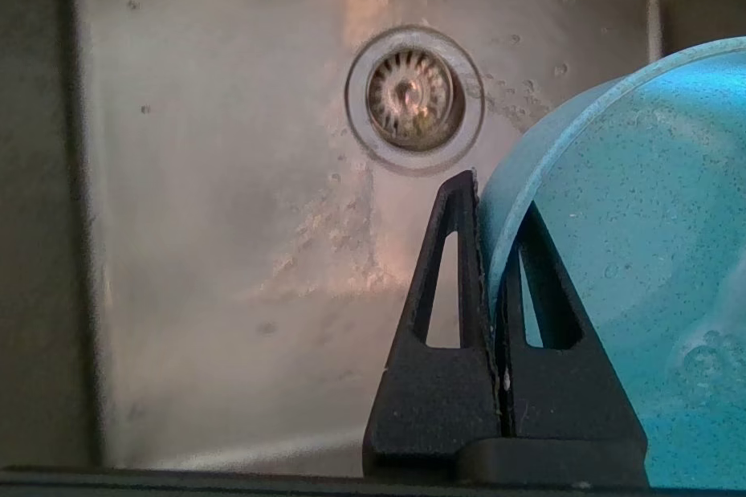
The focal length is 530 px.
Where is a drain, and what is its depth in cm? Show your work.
Position in the image: (414, 102)
Edge pixels: (414, 27), (414, 173)
Size in the image = 173 - 27 = 146 px
Actual size: about 11.6 cm
Depth = focal length * actual size / size in the image = 530 * 11.6 / 146 = 42.1 cm
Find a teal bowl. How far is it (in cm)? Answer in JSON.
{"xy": [728, 177], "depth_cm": 16.8}
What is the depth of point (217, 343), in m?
0.38
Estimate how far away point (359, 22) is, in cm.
40.1
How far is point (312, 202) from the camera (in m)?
0.40
